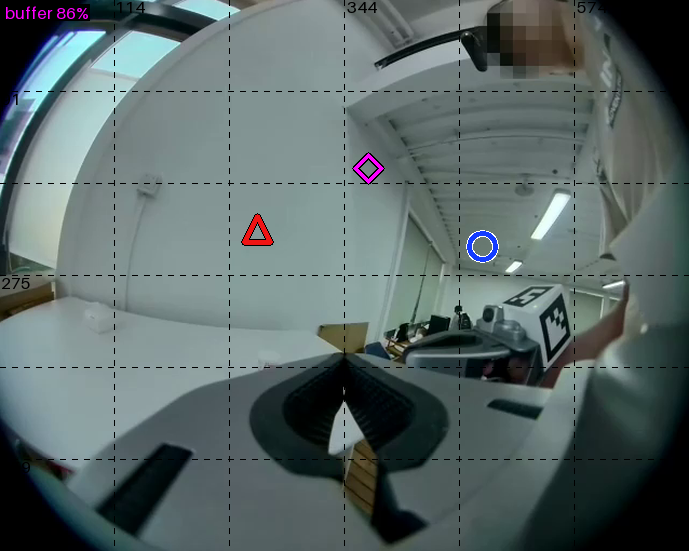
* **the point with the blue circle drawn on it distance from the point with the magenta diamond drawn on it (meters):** 3.449
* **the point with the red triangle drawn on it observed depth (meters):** 0.714
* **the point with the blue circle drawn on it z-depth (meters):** 3.030
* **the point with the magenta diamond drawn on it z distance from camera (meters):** 1.218
